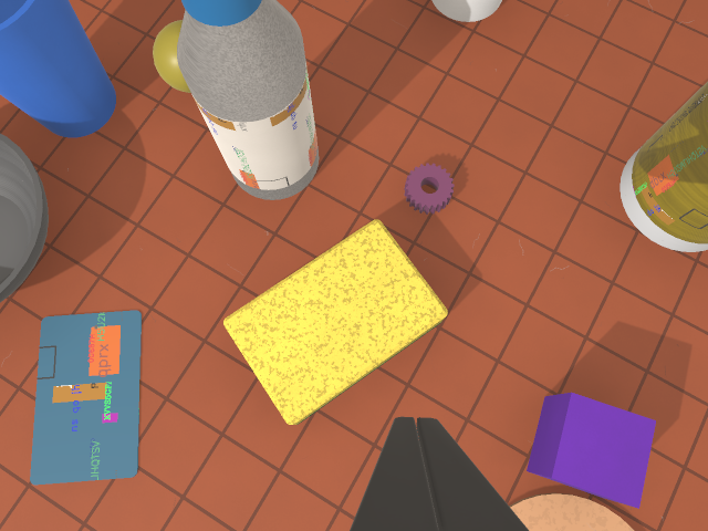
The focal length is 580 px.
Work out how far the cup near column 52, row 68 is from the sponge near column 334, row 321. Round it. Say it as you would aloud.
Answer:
eighteen centimetres
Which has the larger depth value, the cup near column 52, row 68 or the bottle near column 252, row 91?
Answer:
the cup
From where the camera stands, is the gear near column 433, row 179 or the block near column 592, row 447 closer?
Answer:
the block
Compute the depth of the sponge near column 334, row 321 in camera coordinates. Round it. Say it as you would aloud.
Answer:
twenty-nine centimetres
